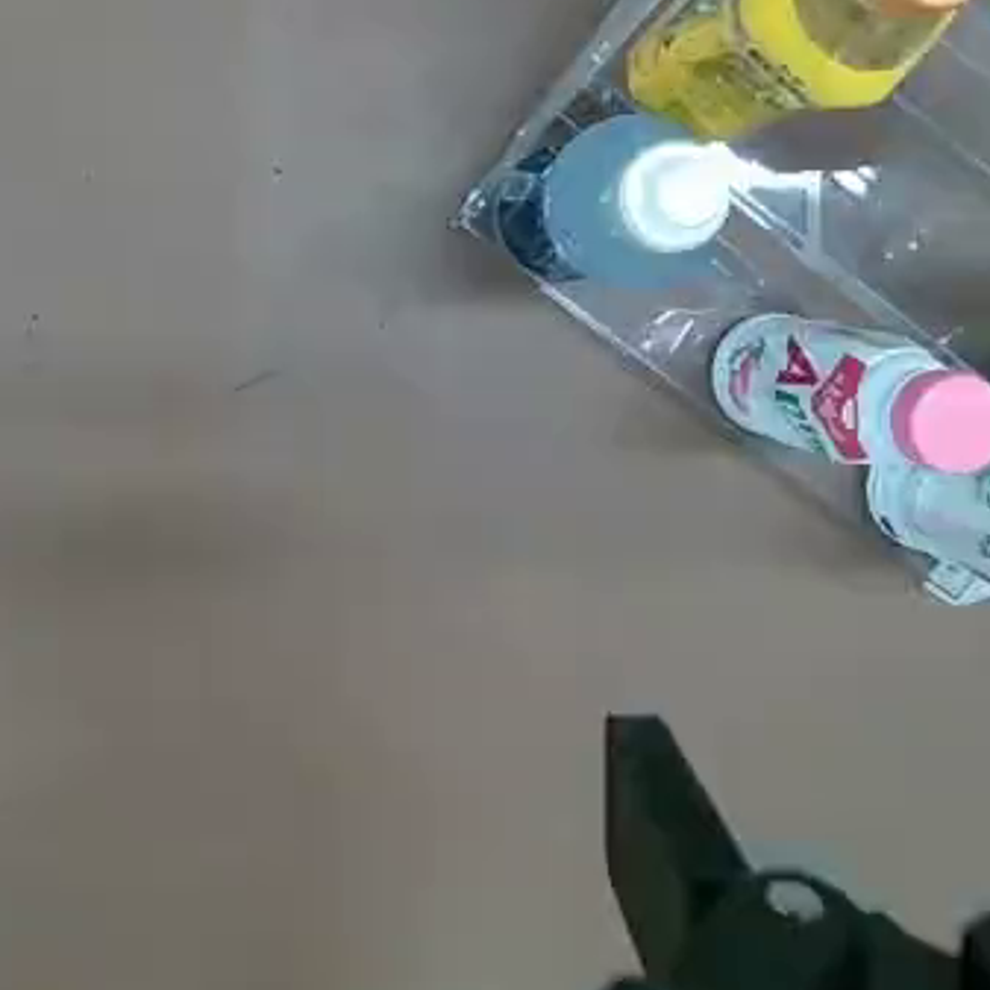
- If the image were spun half a turn in its own plane, would the cap at pixel [950, 424] lie to the left or right of the blue bottle at pixel [612, 207]?
- left
- In top-left-origin pixel coordinates, would checking whether the y of the blue bottle at pixel [612, 207] is below the y of the cap at pixel [950, 424] numerically return true?
- yes
- Which of the image's two halves, left or right, should you print if you want the cap at pixel [950, 424] in the print?
- right
- If a tag for the gripper must sit beside it facing away from the blue bottle at pixel [612, 207], should it go on the gripper's right or left side?
- left
